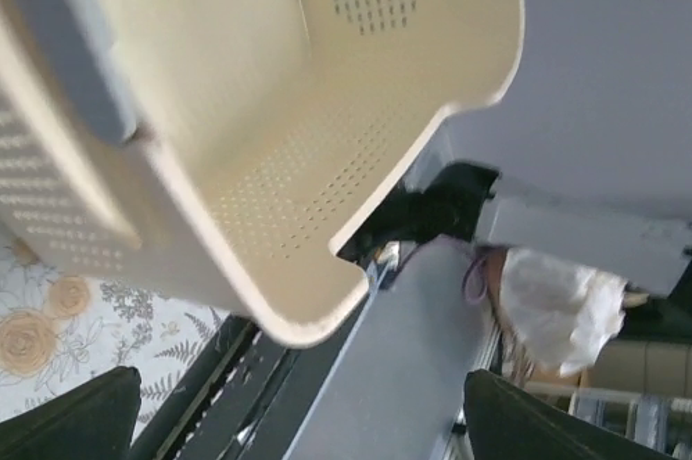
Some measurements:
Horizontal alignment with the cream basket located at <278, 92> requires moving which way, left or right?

left

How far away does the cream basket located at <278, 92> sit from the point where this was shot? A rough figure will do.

about 47 cm

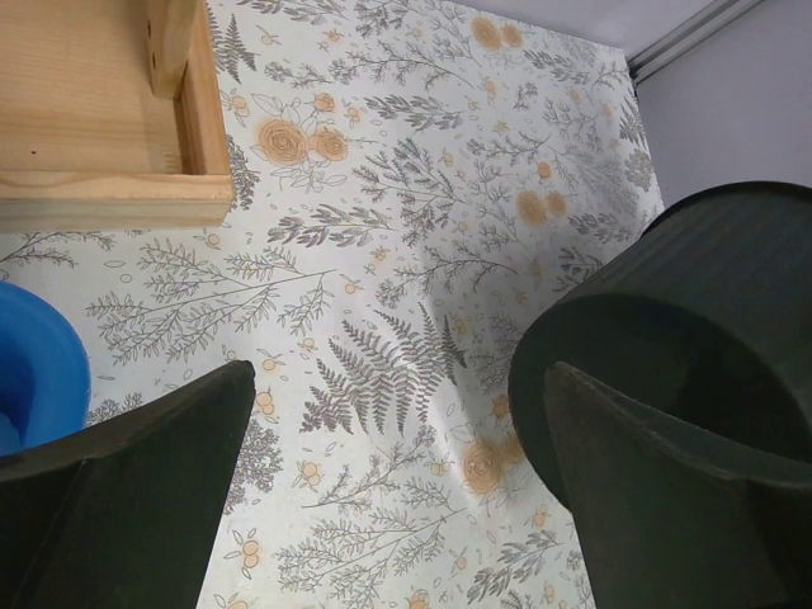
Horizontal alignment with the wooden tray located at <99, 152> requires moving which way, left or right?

left

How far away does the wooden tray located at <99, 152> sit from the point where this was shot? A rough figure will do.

about 32 cm

